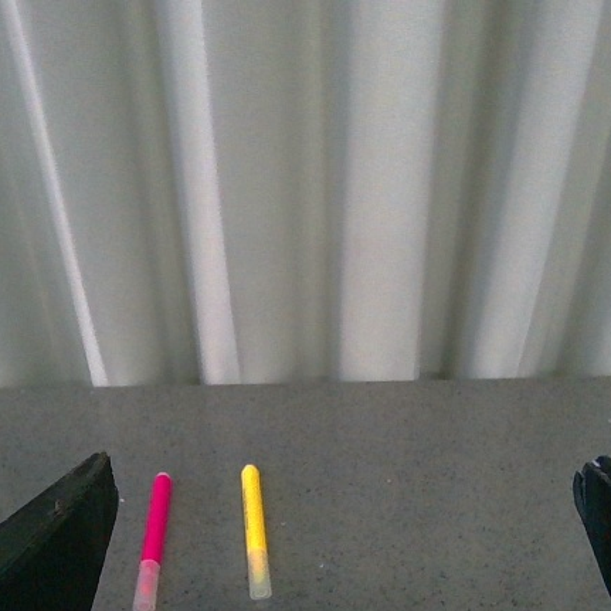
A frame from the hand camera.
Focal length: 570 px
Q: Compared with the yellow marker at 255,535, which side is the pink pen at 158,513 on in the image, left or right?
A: Left
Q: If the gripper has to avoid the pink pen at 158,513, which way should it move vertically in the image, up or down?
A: Up
